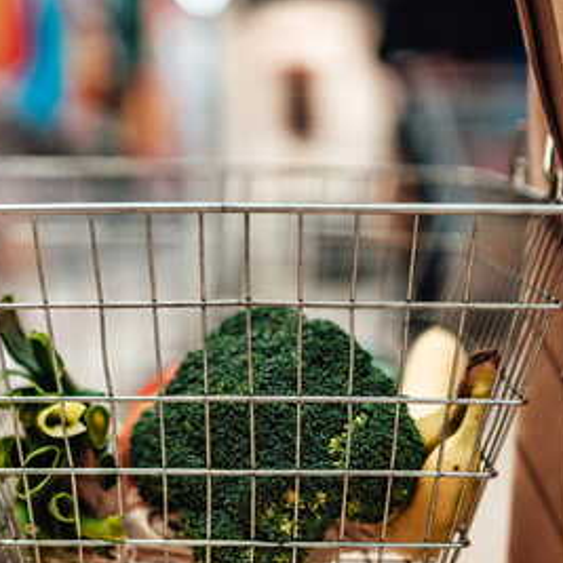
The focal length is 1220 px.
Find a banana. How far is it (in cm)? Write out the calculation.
Location: (445, 490)
Opposite edges: (410, 559), (496, 353)
Span in the image = sqrt((496 - 410)^2 + (559 - 353)^2) = 223 px
Real span: about 11.5 cm
Distance = focal length * real span / span in the image = 1220 * 11.5 / 223 = 62.9 cm
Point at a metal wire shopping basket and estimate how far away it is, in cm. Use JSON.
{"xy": [222, 336], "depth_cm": 68.0}
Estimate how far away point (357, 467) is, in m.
0.611
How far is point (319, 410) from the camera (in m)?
0.615
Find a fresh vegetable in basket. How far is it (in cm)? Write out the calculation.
Location: (275, 443)
Opposite edges: (152, 502), (393, 384)
Span in the image = sqrt((393 - 152)^2 + (502 - 384)^2) = 268 px
Real span: about 13.6 cm
Distance = focal length * real span / span in the image = 1220 * 13.6 / 268 = 61.9 cm
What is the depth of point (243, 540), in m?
0.613
